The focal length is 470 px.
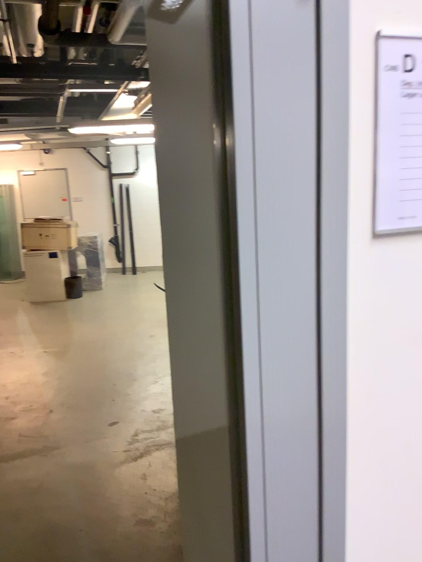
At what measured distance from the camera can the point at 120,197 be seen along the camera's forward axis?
102 inches

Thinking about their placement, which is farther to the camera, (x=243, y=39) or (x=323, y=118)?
(x=323, y=118)

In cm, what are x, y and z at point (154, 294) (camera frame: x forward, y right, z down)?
(274, -33, 11)

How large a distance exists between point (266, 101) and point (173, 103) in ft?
2.03

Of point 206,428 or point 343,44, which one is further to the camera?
point 206,428

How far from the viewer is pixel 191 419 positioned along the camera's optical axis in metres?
1.21

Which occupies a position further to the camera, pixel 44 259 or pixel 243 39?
pixel 44 259

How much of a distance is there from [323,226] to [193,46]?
0.52 meters

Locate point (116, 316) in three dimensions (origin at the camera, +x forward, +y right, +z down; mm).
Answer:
(2682, -536, 237)

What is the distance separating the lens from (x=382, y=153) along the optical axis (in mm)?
532

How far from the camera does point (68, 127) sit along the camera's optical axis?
8.00 ft

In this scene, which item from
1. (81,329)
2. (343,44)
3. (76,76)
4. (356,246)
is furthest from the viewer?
(81,329)

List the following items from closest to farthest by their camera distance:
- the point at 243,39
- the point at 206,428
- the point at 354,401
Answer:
the point at 243,39, the point at 354,401, the point at 206,428

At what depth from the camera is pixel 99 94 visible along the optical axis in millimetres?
2461

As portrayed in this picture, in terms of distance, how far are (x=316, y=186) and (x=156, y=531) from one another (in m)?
2.62

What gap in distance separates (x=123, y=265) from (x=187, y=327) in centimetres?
159

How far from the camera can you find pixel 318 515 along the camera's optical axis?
1.91 ft

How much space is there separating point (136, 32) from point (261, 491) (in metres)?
2.59

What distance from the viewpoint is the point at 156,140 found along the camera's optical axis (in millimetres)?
1222

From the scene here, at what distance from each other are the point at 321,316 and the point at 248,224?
0.14m

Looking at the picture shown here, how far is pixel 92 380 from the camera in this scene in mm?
2697

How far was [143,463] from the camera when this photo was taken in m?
3.12

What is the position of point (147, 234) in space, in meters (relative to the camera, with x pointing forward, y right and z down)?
(2.69, -0.36, -0.23)
